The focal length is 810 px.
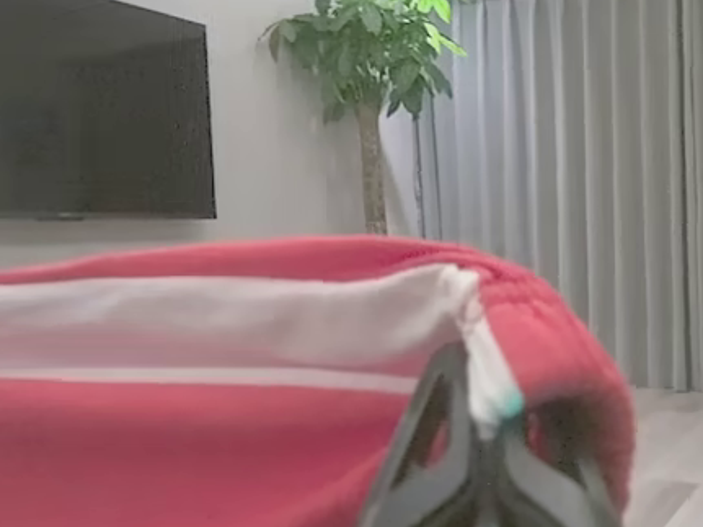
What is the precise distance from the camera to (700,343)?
11.569ft

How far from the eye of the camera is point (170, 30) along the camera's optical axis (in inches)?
117.73

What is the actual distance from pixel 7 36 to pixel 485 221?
7.922ft

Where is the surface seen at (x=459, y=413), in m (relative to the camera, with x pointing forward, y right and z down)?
(0.086, 0.012, 0.016)

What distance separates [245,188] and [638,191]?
5.948 ft

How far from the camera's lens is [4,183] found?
2.473 meters

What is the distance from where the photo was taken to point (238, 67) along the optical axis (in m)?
3.365

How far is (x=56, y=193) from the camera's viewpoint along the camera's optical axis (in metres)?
2.604

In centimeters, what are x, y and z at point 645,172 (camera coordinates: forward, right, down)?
(367.5, 138.7, -43.6)

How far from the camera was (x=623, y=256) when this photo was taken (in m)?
3.752

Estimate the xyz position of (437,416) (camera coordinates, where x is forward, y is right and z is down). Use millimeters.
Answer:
(88, 10, 17)

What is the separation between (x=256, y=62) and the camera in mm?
3444

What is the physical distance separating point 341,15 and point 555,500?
3.603 metres

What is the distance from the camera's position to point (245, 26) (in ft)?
11.206

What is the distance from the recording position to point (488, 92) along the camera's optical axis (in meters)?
4.170

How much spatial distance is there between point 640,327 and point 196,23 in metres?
2.345
